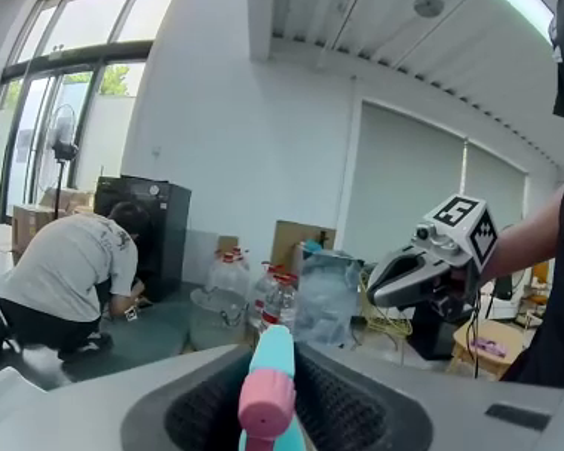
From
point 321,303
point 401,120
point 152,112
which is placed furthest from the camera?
point 401,120

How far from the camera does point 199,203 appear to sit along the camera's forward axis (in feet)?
7.365

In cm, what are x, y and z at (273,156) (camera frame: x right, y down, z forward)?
(-8.3, -72.4, 230.0)

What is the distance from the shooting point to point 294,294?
165.6 cm

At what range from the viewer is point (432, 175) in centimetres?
261.0

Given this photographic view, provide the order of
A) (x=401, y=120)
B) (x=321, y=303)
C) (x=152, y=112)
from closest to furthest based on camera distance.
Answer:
(x=321, y=303)
(x=152, y=112)
(x=401, y=120)

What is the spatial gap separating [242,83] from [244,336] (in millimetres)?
2468

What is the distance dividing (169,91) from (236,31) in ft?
3.476

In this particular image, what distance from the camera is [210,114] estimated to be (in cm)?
220.2

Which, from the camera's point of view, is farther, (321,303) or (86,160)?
(86,160)

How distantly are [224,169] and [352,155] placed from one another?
1384 millimetres

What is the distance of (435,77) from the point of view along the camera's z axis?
7.146 ft

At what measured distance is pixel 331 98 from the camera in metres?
2.331

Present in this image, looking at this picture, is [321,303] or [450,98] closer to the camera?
[321,303]

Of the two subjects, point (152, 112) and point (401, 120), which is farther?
point (401, 120)

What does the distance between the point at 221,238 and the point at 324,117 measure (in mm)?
1710

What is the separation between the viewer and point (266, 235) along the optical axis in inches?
91.88

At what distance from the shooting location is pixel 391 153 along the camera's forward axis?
2.516 m

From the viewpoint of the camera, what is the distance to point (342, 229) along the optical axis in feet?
7.857

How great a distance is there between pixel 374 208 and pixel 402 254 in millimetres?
2407

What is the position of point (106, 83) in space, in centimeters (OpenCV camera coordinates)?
(-235.2, -196.2, 227.9)

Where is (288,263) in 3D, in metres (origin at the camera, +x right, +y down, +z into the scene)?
(0.071, 0.396, 2.322)

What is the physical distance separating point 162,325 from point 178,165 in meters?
1.637
